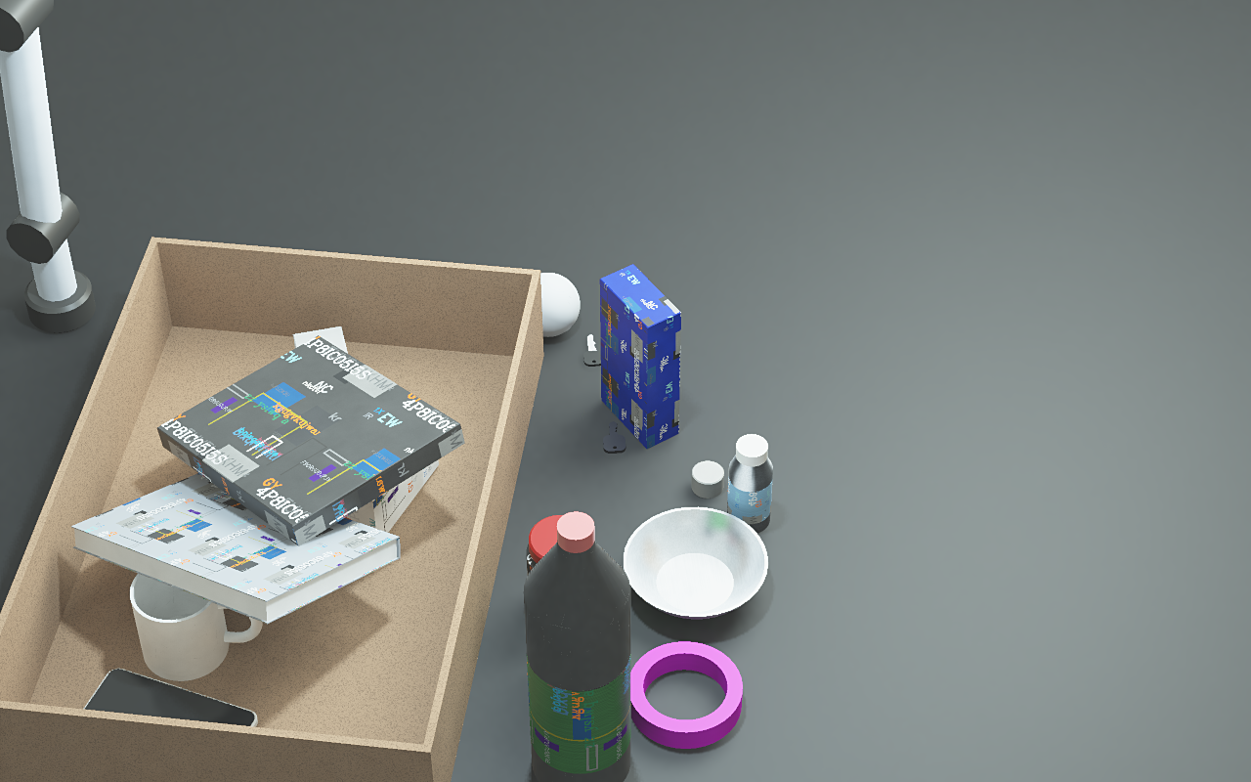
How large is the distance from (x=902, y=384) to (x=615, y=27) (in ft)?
2.22

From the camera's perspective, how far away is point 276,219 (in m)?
2.68

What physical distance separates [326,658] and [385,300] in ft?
1.38

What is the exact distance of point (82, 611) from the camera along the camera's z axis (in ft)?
7.48

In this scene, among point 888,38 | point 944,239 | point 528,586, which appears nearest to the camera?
point 528,586

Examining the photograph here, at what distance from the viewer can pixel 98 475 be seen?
234.6 cm

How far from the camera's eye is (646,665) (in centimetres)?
220.6

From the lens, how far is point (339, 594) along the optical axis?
7.522 ft

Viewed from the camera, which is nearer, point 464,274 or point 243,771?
point 243,771

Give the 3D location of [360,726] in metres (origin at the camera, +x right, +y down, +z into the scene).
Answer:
(-0.238, 0.301, 2.183)

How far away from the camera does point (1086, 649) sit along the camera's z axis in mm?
2248

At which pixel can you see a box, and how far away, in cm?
[640,356], 235.1 cm

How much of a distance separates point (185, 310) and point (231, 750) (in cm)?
63.0

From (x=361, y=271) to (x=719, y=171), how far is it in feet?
1.57

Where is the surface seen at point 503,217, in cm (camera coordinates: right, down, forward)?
(-13.4, -19.1, 268.0)

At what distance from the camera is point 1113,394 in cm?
248.3

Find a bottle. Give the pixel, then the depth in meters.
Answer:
[579,659], 1.990 meters

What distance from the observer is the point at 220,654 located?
222.7 centimetres

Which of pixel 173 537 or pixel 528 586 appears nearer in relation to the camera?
pixel 528 586
